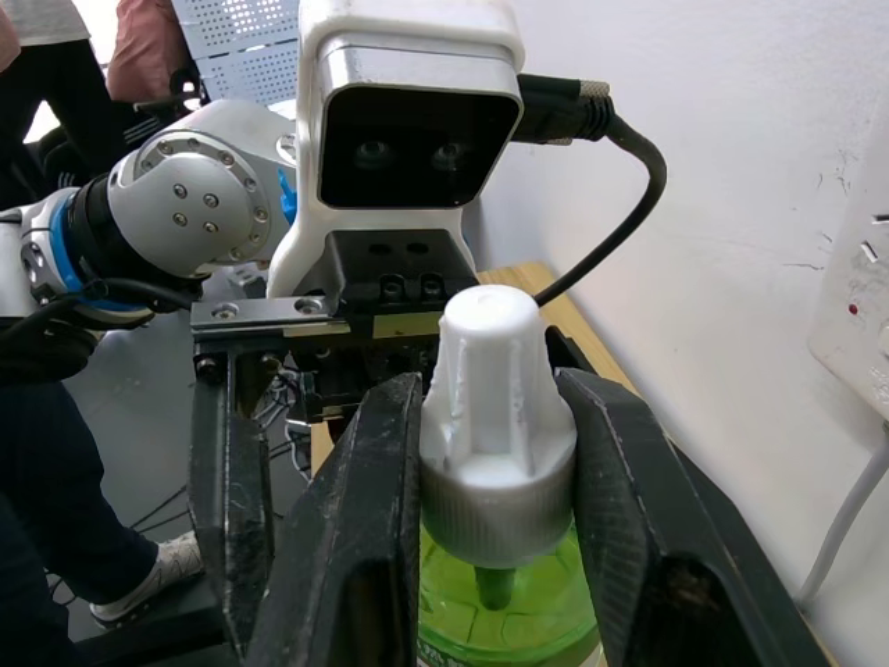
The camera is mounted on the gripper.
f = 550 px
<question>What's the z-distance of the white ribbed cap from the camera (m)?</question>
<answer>0.078 m</answer>
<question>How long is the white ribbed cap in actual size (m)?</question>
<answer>0.042 m</answer>
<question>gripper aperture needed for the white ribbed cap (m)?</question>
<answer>0.024 m</answer>
